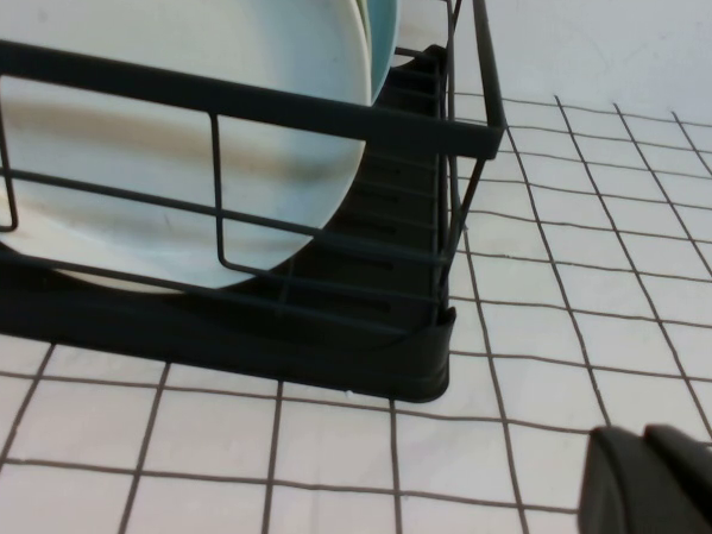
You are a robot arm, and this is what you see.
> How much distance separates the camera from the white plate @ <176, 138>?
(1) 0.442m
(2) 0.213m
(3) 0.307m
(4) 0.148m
(3) 0.307m
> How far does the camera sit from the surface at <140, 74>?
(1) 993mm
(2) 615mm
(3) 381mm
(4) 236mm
(4) 236mm
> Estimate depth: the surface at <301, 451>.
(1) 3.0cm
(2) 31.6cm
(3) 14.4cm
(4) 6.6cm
(2) 31.6cm
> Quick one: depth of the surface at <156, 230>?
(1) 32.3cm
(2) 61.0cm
(1) 32.3cm
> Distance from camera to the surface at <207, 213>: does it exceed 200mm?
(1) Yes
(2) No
(1) Yes
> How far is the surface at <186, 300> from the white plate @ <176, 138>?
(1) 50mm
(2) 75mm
(2) 75mm
